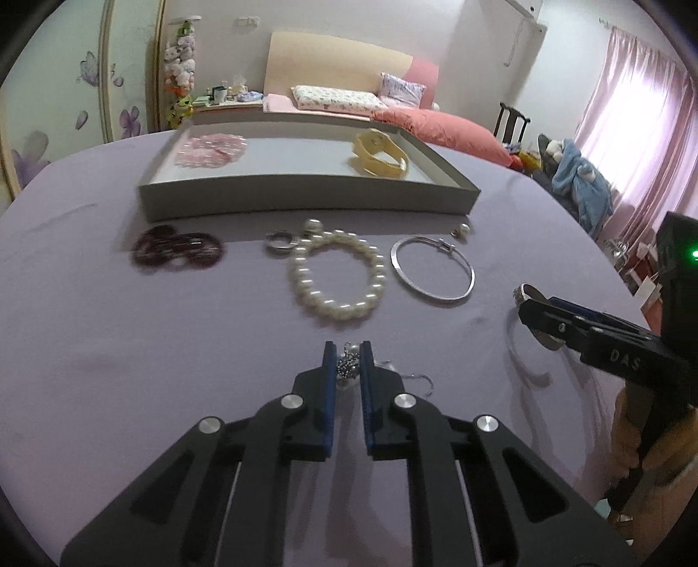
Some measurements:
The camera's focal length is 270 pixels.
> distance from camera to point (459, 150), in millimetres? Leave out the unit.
1151
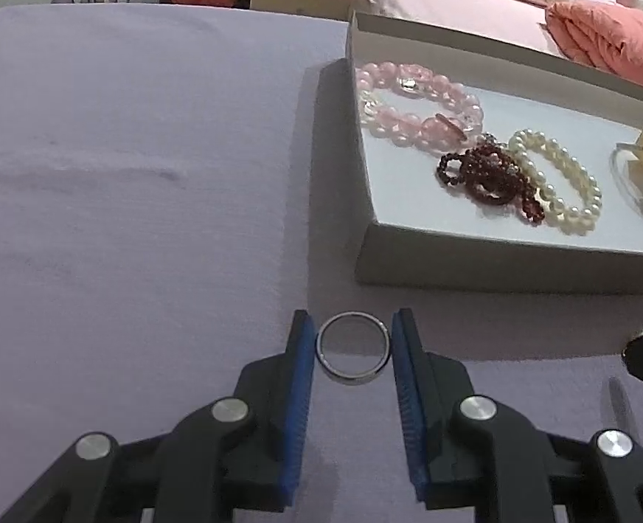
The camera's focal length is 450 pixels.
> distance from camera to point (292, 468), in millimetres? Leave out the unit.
78
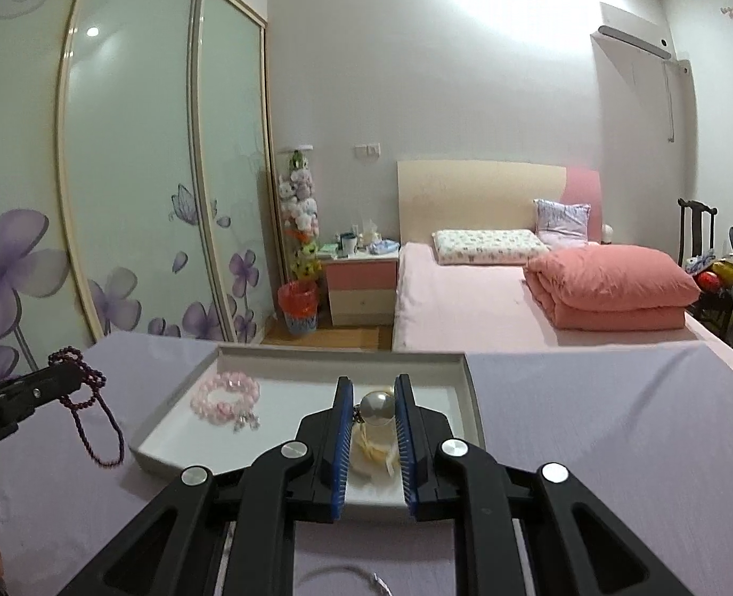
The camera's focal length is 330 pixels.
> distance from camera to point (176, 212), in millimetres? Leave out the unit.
1269
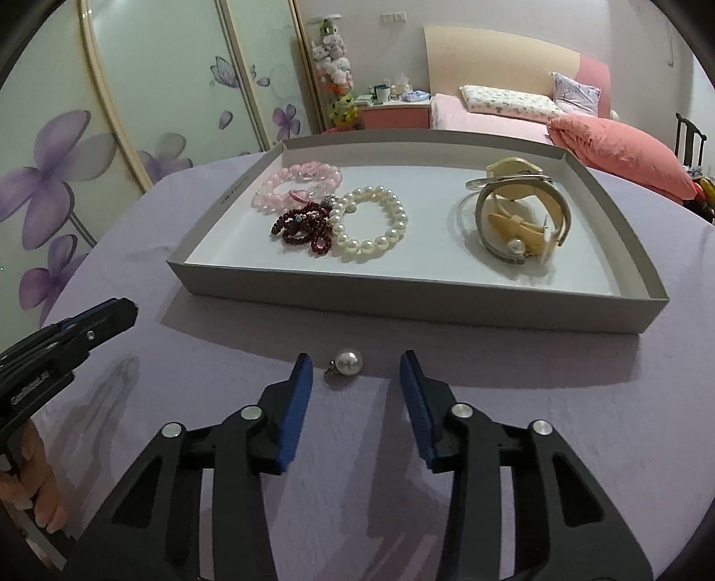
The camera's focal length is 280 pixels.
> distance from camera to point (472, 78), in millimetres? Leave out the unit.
1379
